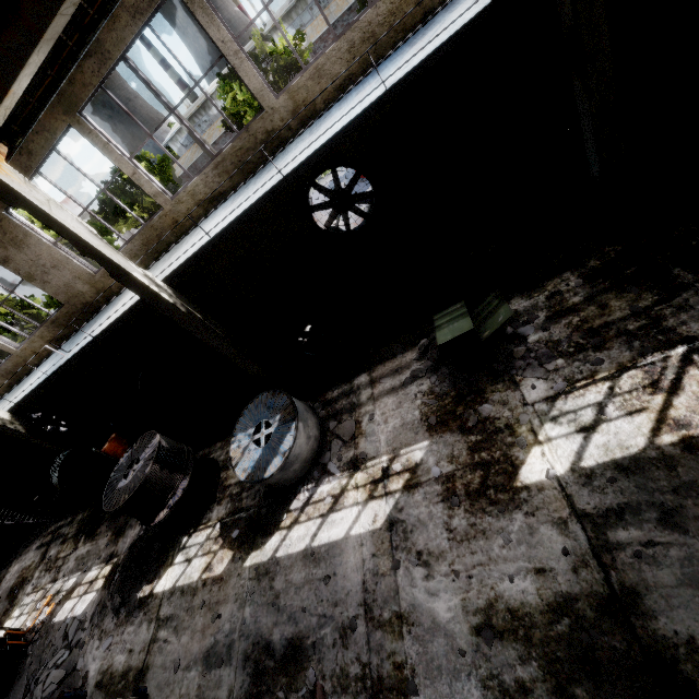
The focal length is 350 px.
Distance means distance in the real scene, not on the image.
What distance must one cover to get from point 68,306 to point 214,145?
21515 millimetres

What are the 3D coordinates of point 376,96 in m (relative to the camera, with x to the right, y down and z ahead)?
(0.50, -4.77, 6.59)

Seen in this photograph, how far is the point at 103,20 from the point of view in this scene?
24.1 feet

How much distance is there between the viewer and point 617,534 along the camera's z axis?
4195mm

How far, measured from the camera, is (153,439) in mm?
9242

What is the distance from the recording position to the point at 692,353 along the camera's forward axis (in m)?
4.79

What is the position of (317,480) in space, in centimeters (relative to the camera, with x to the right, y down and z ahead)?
(-69, 279, 747)

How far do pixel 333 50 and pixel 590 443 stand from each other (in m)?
9.41

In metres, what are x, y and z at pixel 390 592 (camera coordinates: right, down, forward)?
(0.62, 3.70, 5.33)

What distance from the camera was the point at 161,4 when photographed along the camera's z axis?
7328mm

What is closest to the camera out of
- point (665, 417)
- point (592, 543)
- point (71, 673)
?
point (592, 543)

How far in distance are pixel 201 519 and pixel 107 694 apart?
144 inches

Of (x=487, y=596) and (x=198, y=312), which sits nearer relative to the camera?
(x=487, y=596)

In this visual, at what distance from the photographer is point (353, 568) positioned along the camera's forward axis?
589cm

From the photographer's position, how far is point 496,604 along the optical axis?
4.50 meters

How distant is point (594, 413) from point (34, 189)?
36.2 feet

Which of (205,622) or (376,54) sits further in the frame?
(376,54)

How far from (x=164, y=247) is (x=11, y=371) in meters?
9.92

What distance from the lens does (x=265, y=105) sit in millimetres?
8578

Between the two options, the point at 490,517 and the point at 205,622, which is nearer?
the point at 490,517

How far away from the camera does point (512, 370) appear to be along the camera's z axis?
6.22 m

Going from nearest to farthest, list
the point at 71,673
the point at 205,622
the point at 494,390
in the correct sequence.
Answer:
the point at 494,390, the point at 205,622, the point at 71,673

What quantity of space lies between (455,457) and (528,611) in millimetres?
2189
